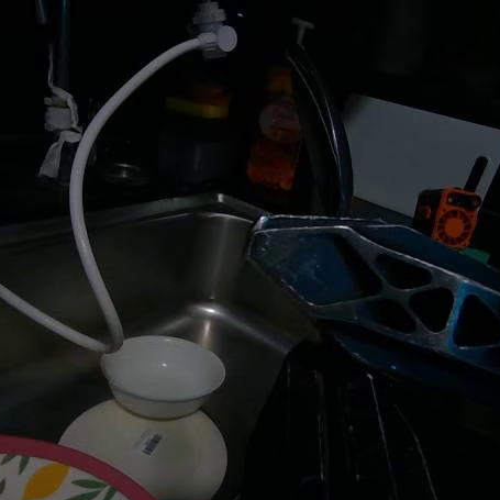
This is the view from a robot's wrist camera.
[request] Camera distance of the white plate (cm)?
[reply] 46.2 cm
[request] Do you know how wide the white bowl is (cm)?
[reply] 13.3 cm
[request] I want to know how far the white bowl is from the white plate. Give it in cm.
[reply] 8.6 cm
